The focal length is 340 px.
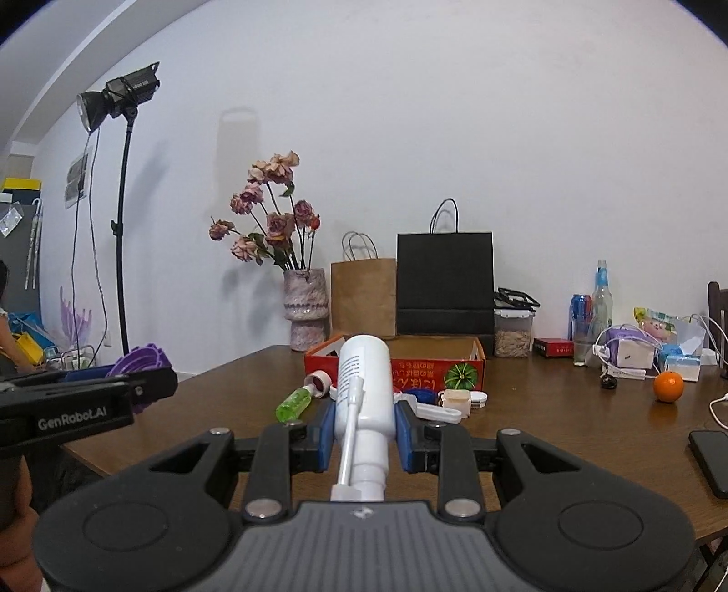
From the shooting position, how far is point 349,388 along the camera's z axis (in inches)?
5.39

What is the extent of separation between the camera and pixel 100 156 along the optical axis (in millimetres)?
1339

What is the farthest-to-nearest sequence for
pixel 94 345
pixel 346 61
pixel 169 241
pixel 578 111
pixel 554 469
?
pixel 94 345 → pixel 169 241 → pixel 346 61 → pixel 578 111 → pixel 554 469

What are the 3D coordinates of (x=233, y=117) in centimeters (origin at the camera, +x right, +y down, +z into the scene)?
(-52.1, -82.8, 106.8)

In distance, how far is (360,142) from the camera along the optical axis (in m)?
0.960

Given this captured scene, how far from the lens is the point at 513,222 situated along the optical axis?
34.45 inches

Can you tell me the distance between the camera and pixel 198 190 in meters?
1.155

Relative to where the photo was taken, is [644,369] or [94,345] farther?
[94,345]

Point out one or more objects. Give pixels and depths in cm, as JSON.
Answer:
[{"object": "white bottle", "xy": [369, 387], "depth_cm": 13.9}]

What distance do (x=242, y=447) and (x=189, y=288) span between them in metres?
1.336

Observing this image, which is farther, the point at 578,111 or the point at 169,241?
the point at 169,241

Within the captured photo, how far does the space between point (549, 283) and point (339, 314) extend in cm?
63.0

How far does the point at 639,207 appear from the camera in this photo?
2.421 feet

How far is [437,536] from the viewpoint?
0.048m

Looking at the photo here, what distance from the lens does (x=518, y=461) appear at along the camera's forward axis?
7.3cm

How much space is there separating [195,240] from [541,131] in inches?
50.70

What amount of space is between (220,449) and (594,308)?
0.994m

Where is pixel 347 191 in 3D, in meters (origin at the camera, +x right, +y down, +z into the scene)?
(-0.058, -0.425, 0.997)
